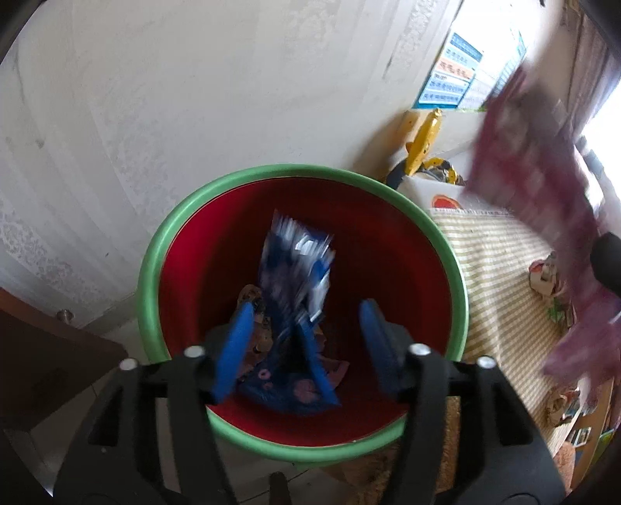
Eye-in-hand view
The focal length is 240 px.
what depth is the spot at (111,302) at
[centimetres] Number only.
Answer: 41.8
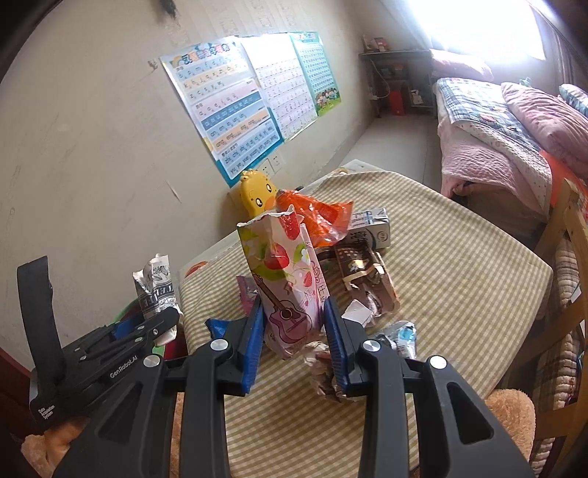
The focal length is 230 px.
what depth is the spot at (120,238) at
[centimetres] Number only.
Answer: 52.0
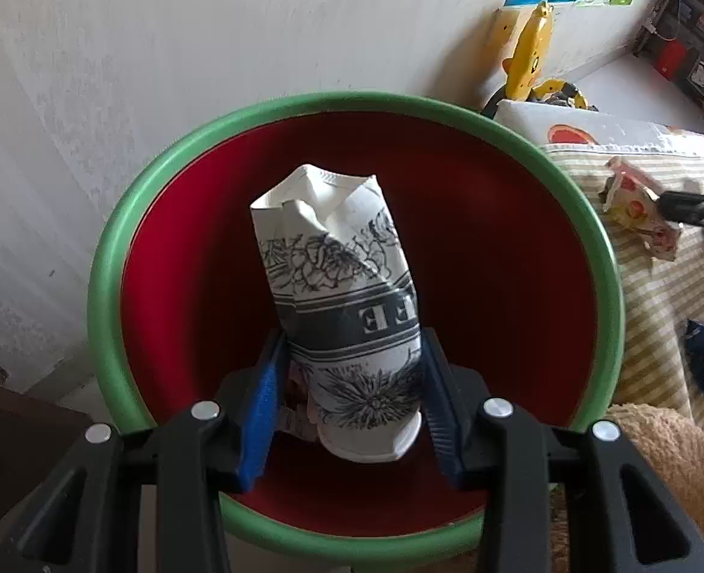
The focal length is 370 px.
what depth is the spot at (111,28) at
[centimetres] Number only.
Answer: 19.7
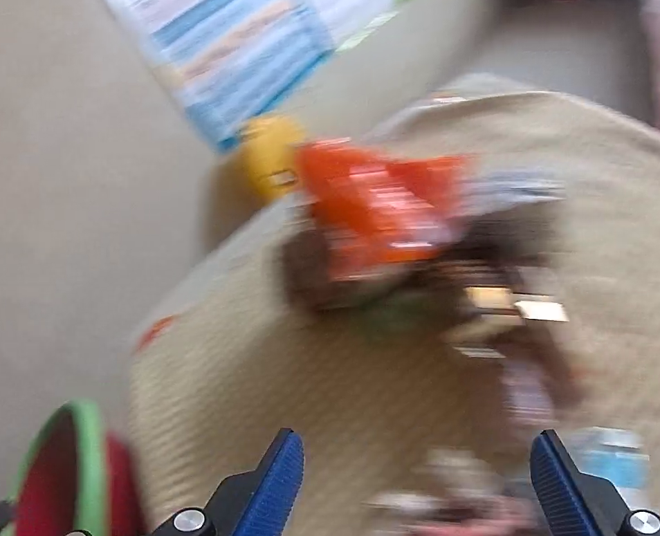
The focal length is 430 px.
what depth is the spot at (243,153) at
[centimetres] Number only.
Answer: 75.6
